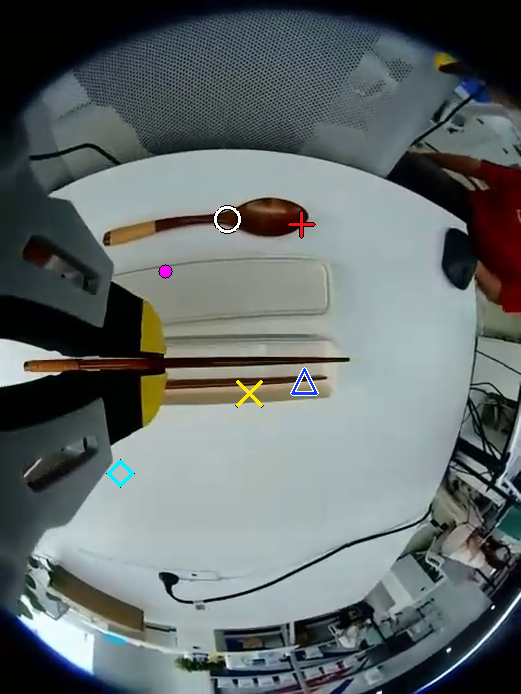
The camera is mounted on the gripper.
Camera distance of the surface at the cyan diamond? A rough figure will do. Approx. 195 mm
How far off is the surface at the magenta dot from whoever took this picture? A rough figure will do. Approx. 174 mm
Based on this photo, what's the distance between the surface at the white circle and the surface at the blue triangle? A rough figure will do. Approx. 160 mm
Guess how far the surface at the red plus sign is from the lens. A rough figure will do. Approx. 173 mm
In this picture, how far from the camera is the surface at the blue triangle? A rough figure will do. Approx. 204 mm
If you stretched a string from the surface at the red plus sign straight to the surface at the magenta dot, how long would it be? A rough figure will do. Approx. 123 mm
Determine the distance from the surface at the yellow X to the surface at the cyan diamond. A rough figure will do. Approx. 181 mm
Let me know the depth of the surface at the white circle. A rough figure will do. Approx. 170 mm
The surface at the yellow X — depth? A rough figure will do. Approx. 189 mm
